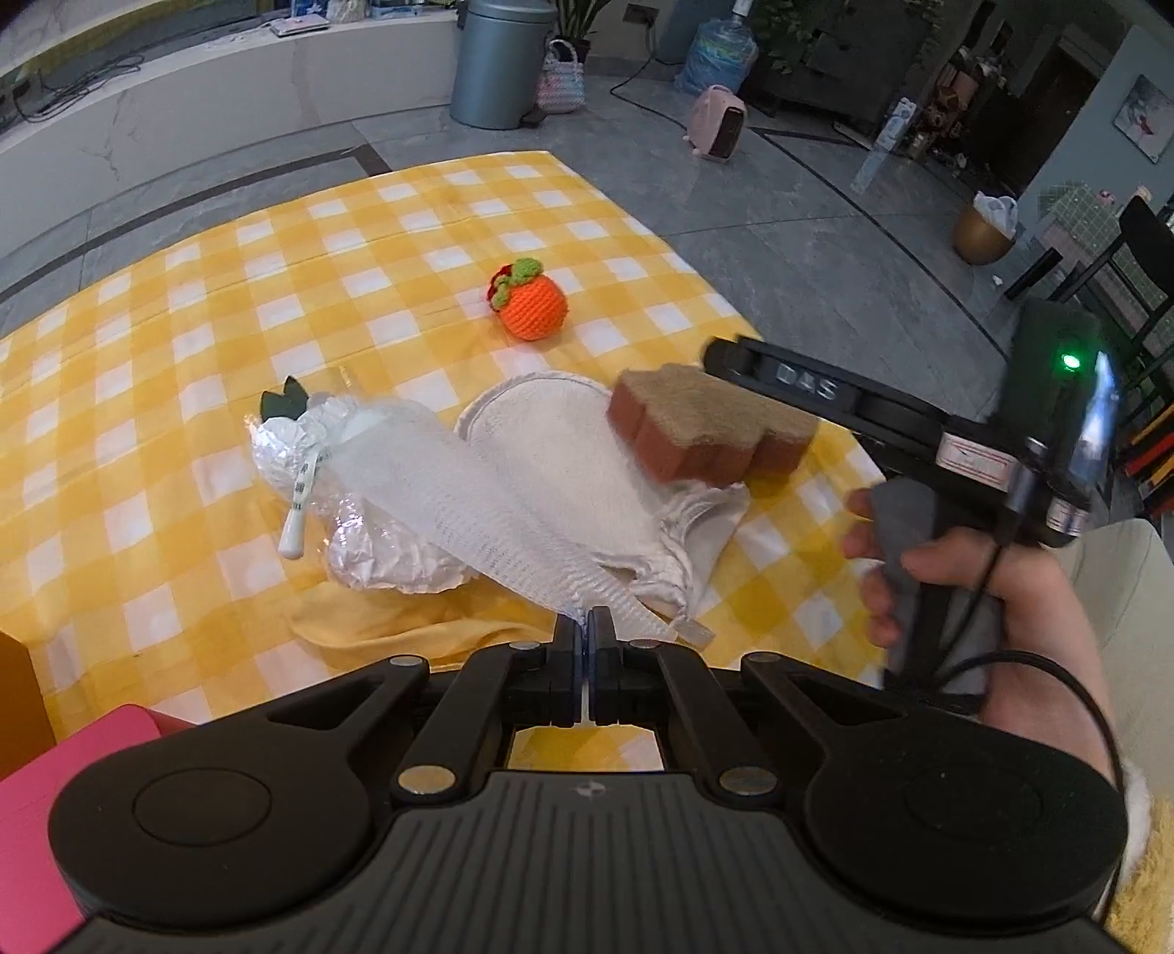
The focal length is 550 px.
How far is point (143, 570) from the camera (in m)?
0.198
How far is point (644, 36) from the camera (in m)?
1.691
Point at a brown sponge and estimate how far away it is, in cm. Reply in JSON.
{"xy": [705, 434], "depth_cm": 25.8}
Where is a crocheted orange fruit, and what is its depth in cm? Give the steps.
Position in the image: (533, 309)
Edge pixels: (499, 320), (555, 282)
Size in the image = √((555 - 499)² + (320 - 282)²) = 68 px
Actual size ≈ 4.0 cm
Distance = focal length · actual size / size in the image = 550 · 4.0 / 68 = 32.4 cm
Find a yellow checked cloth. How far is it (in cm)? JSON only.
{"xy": [221, 309], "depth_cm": 28.2}
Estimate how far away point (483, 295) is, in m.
0.341
